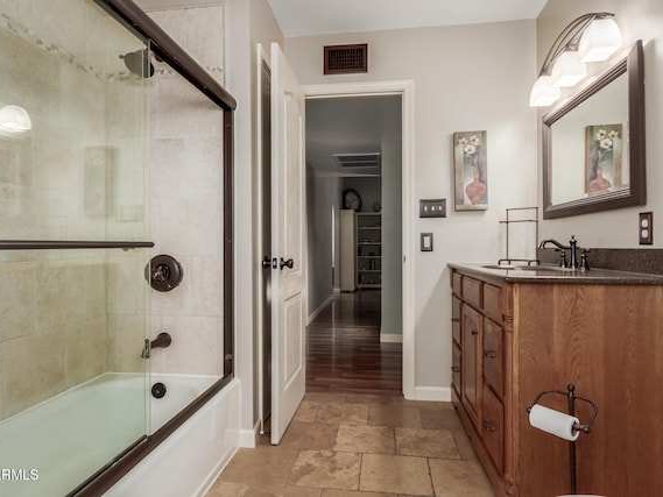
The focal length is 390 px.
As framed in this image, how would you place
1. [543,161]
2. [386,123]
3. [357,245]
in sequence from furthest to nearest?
[357,245], [386,123], [543,161]

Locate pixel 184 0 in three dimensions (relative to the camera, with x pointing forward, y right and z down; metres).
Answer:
(2.17, -0.81, -1.38)

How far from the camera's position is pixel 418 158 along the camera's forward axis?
279cm

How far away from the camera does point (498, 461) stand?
1.62 meters

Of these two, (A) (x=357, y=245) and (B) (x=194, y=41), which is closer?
(B) (x=194, y=41)

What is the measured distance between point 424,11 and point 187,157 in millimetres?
1813

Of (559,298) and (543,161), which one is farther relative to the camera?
(543,161)

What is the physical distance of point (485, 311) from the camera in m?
1.84

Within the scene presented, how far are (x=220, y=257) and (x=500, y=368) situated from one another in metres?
1.47

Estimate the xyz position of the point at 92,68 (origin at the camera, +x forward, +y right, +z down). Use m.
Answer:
(1.70, -1.04, -0.79)

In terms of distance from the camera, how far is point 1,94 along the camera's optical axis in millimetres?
1436

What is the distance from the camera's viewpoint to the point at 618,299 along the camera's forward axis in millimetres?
1443

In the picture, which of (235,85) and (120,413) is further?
(235,85)

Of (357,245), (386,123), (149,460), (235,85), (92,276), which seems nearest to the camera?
(149,460)

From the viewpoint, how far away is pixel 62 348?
1.80m

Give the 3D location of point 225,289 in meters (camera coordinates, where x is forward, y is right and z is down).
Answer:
(2.12, -0.57, 0.22)

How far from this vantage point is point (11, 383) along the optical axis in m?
1.62

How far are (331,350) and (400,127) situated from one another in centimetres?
246

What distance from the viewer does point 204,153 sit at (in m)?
2.16

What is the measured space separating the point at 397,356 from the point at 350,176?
5.04 m

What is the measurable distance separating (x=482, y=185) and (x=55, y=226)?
2450 millimetres

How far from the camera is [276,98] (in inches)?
82.4

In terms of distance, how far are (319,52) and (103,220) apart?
2.03 metres
